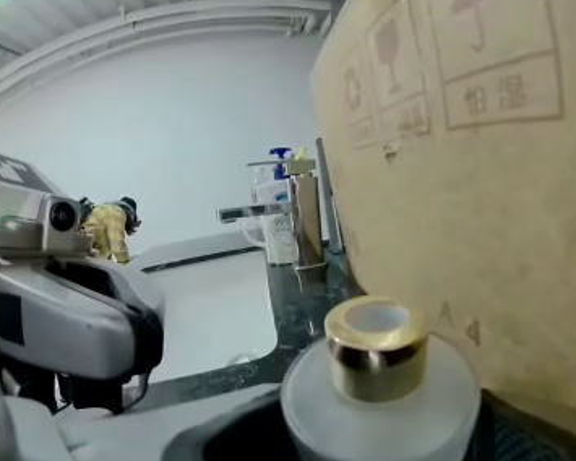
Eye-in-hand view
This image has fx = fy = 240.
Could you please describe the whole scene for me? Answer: The view looks across a white sink set in a dark, marbled countertop, with a metal faucet and some bottles behind it. A large cardboard box with printed symbols fills the right side, and a gold ring-shaped item sits on a pale round object in front of it. On the left is part of a grey and black robotic device, with a person in a yellowish top and dark headwear in the background.
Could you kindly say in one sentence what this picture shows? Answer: It shows a sink area with a faucet and bottles, a big cardboard box on the right, robotic equipment on the left and a person in the background.
Distance of pixel (x=203, y=65) from the lens in cm? Roughly is fine. Answer: 195 cm
Estimate the camera's range to the gold cap at (x=378, y=348). (in cm) Roughly is fine. Answer: 5 cm
what depth is pixel (x=497, y=370) at
(in cm) Roughly is fine. Answer: 8 cm
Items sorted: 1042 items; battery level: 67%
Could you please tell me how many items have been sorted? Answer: 1042 items
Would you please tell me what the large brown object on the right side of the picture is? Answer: A cardboard box
Which is farther away in this picture, pixel (x=529, y=200) or pixel (x=253, y=249)? Answer: Pixel (x=253, y=249)
